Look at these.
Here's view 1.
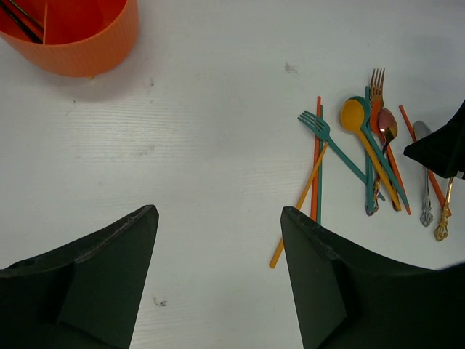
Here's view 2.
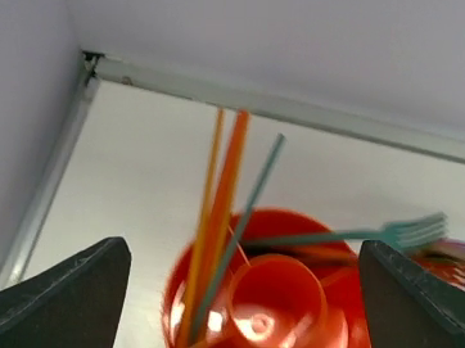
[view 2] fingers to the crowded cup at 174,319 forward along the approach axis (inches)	2.6
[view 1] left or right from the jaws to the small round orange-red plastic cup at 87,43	left
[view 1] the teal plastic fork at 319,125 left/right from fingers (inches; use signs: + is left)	-5.1
